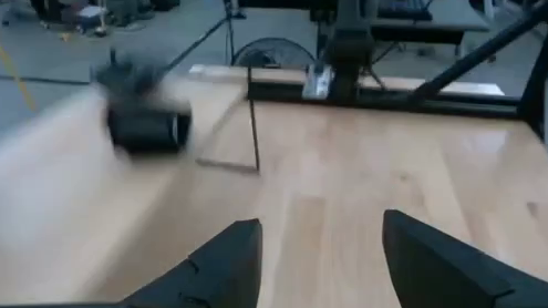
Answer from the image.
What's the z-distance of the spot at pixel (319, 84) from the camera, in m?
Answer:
approximately 0.779 m
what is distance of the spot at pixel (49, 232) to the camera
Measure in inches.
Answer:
approximately 10.6 in
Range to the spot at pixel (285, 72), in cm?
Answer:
approximately 87.3 cm
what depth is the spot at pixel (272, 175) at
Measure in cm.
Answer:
approximately 55.8 cm
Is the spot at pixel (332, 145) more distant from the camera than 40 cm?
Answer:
yes
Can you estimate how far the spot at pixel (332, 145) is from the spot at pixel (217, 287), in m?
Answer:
approximately 0.571 m
